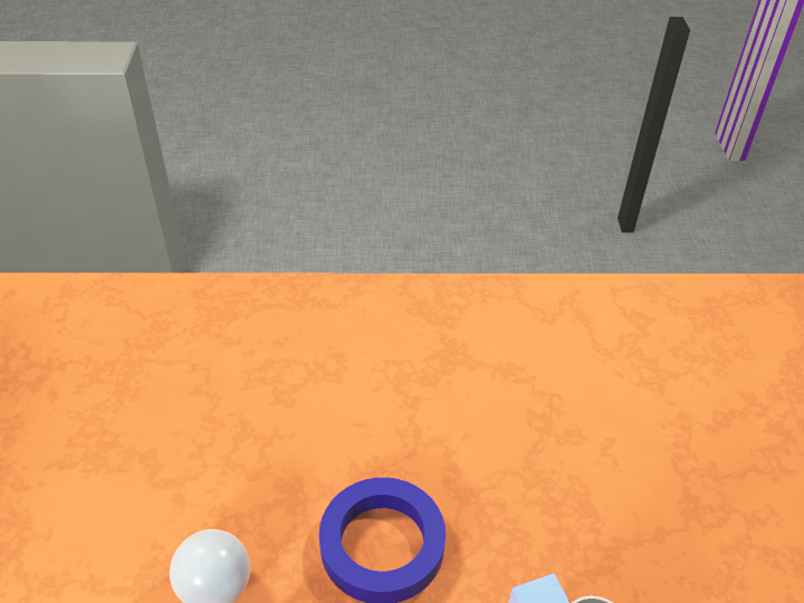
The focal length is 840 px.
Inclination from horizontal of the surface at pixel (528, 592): 0°
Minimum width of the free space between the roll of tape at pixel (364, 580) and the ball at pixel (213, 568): 6 cm
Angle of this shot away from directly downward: 45°
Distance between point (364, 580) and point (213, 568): 13 cm
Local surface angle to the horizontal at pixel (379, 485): 0°
